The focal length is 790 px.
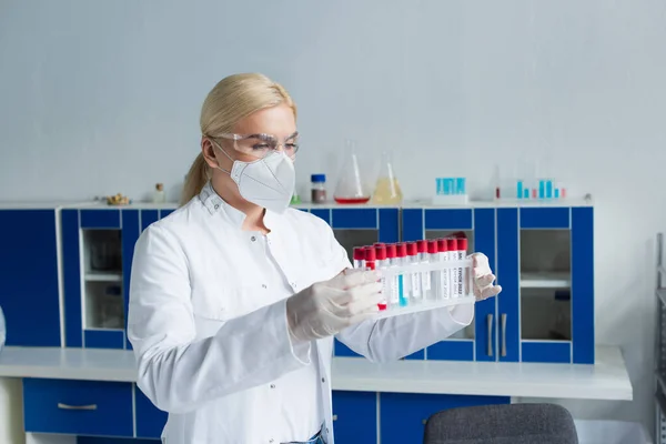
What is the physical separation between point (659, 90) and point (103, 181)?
2289 mm

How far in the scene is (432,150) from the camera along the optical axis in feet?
10.2

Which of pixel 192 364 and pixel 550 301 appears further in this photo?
pixel 550 301

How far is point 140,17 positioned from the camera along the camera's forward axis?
10.9 ft

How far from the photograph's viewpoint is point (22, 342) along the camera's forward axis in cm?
318

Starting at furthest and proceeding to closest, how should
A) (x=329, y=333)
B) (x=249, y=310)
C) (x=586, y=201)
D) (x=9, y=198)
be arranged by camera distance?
(x=9, y=198)
(x=586, y=201)
(x=249, y=310)
(x=329, y=333)

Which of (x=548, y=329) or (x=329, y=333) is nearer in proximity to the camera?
(x=329, y=333)

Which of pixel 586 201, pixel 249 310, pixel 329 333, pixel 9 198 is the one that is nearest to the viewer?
pixel 329 333

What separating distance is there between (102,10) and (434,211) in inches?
66.4

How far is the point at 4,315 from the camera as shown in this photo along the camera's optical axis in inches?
126

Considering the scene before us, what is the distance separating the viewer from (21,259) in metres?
3.16

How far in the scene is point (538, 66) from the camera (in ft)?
9.87

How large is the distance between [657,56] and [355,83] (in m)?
1.14

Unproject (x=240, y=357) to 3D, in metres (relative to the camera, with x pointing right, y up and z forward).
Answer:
(-0.15, -0.22, 1.29)

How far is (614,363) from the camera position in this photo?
2.82 metres

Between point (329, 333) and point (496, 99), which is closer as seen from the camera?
point (329, 333)

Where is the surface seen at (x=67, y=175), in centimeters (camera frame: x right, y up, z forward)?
(-117, 20, 346)

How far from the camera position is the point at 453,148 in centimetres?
309

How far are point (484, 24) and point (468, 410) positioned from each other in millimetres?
1668

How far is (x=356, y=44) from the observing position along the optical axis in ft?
10.3

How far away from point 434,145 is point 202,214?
1.62 metres

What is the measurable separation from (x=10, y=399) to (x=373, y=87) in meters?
1.86

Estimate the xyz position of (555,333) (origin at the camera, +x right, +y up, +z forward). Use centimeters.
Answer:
(80, -40, 282)
